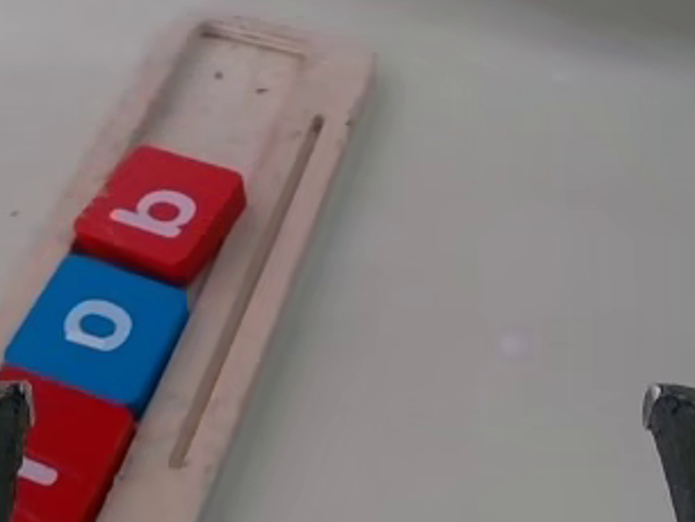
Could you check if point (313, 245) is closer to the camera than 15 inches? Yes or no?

Yes.

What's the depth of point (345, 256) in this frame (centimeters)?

The depth is 21.4 centimeters.

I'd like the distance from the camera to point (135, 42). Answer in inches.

I'd say 9.8 inches.

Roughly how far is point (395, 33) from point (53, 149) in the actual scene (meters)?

About 0.103 meters apart.

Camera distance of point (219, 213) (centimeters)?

Looks like 20.6 centimeters.

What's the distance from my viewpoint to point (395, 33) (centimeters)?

Maybe 26.6 centimeters.

